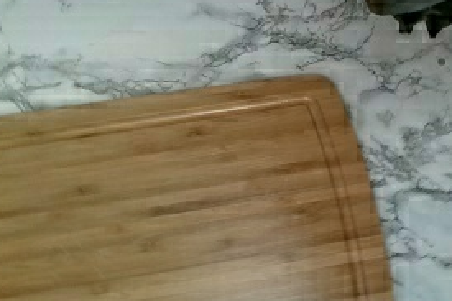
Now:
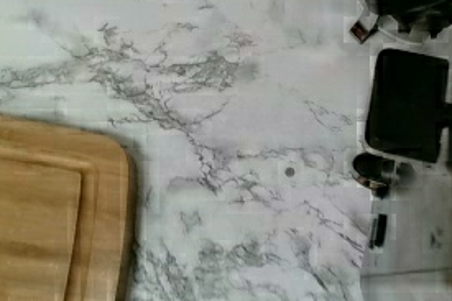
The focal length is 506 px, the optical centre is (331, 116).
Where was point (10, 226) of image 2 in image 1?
[274, 155]
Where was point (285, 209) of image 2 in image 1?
[449, 89]
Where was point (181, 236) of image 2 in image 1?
[384, 130]
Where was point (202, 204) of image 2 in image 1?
[390, 104]
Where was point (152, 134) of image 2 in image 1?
[331, 66]
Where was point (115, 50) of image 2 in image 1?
[276, 14]
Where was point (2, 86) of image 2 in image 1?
[207, 67]
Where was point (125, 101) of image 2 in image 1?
[301, 49]
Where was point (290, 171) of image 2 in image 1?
[441, 61]
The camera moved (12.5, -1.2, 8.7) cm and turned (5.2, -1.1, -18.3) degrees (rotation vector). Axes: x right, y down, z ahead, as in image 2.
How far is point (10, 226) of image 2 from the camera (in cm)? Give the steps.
Match in image 1: (274, 155)
Lens distortion: small
Corrected for the turn = (274, 155) rotated by (-5.2, 1.1, 18.3) degrees = (266, 182)
Parallax in x = 266 - 10 = 256 px
Pixels from centre = 266 - 331 = -65 px
Depth = (focal length * move right - pixels from centre * move ahead) / parallax = (506 * 12.5 - (-65) * 8.7) / 256 = (6325 - (-565.5)) / 256 = 6890.5 / 256 = 26.9 cm
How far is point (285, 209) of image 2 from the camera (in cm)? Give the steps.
Match in image 1: (449, 89)
Lens distortion: small
Corrected for the turn = (449, 89) rotated by (-5.2, 1.1, 18.3) degrees = (455, 174)
Parallax in x = 455 - 285 = 170 px
Pixels from centre = 455 - 331 = 124 px
Depth = (focal length * move right - pixels from centre * move ahead) / parallax = (506 * 12.5 - 124 * 8.7) / 170 = (6325 - 1078.8) / 170 = 5246.2 / 170 = 30.9 cm
